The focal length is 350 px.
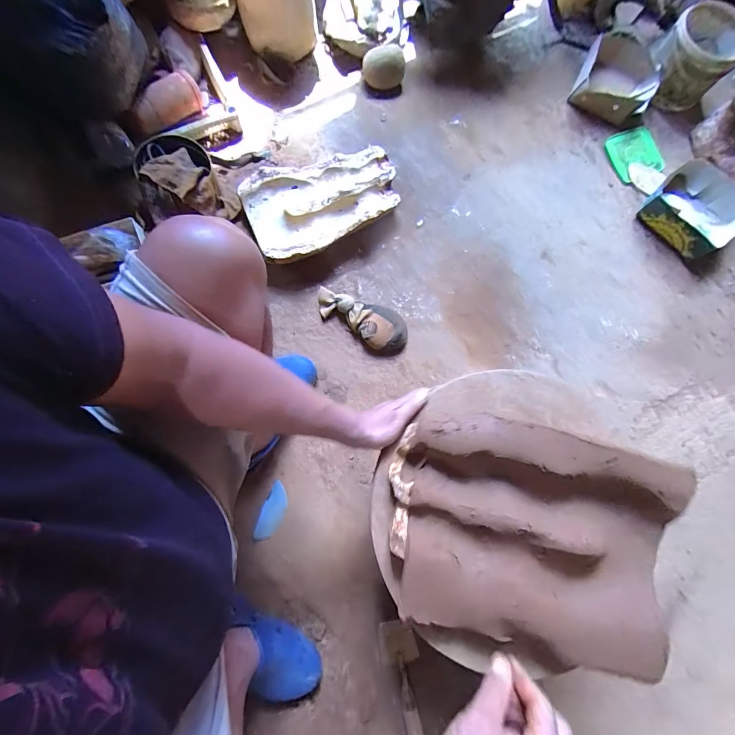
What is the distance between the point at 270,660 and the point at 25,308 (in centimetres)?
71.1

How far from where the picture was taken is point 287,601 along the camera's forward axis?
719 millimetres

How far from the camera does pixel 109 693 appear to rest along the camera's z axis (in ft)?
0.650

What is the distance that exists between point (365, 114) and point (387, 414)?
2.711 feet

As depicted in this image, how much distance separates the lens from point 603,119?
2.969ft

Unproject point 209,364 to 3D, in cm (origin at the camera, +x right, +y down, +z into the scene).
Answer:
(-14.7, -0.3, 33.0)

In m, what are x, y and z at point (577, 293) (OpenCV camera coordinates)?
(0.507, -0.178, 0.850)

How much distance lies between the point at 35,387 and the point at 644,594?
633mm

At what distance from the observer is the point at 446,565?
42.7cm

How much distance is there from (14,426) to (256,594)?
70.2cm

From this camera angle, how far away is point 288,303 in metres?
0.814

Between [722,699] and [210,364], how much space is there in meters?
1.128

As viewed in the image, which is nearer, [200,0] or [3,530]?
[3,530]

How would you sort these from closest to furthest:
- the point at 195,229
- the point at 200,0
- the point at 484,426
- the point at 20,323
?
the point at 20,323 → the point at 195,229 → the point at 484,426 → the point at 200,0

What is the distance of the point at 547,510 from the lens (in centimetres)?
45.5

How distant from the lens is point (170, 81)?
2.537ft

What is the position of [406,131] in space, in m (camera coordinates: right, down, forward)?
(0.103, -0.618, 0.923)

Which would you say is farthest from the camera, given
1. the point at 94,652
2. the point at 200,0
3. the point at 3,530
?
the point at 200,0

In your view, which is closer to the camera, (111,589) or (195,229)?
(111,589)

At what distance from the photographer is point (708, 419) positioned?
2.658 ft

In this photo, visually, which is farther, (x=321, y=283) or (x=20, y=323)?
(x=321, y=283)

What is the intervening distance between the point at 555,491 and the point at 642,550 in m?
0.131

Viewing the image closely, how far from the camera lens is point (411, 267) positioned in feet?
2.771
